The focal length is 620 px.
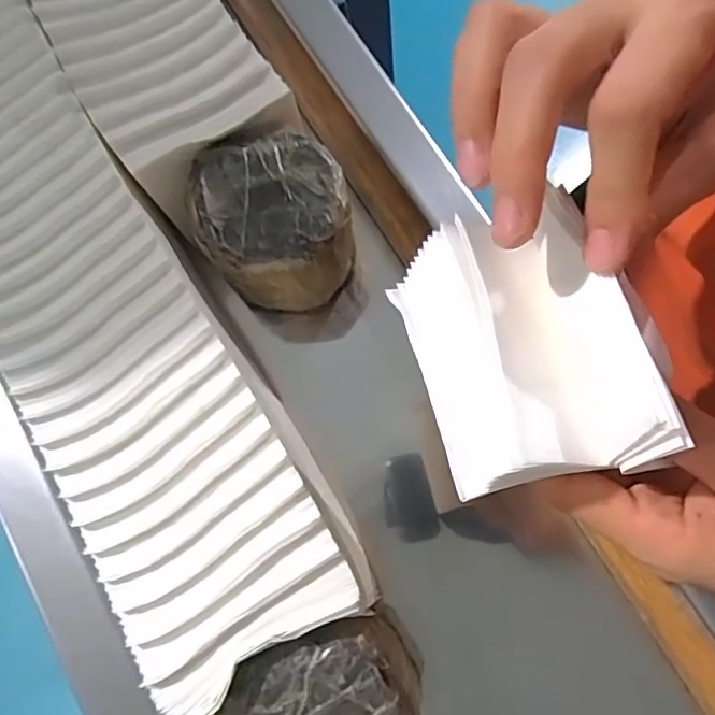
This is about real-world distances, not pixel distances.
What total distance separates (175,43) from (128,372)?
0.182 metres

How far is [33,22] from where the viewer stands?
364 millimetres

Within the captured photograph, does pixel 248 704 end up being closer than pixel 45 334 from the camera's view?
Yes

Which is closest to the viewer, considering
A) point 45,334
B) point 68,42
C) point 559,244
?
point 559,244

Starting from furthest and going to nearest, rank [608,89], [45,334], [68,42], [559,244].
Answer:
[68,42], [45,334], [559,244], [608,89]

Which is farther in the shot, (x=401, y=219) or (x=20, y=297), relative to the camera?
(x=401, y=219)

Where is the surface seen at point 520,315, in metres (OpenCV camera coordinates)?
(0.058, -0.015, 0.213)

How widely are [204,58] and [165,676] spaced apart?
303 mm

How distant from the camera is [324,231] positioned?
1.080 ft

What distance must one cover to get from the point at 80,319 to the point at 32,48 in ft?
0.533

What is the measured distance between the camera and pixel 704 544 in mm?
201

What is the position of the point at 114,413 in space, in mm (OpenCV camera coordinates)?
(-111, 26, 299)

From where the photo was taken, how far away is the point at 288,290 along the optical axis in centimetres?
35.7

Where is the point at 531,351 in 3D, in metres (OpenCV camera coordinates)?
(0.062, -0.002, 0.212)

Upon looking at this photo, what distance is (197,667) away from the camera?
26.7 cm

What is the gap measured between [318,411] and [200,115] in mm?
454

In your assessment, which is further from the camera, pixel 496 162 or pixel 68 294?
pixel 68 294

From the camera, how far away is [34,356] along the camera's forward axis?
31.2cm

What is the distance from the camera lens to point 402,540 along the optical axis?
0.727 metres

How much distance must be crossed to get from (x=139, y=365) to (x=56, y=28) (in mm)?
202

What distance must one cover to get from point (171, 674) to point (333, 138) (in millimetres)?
305

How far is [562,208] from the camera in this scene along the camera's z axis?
199mm

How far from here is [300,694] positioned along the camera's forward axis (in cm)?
27.3
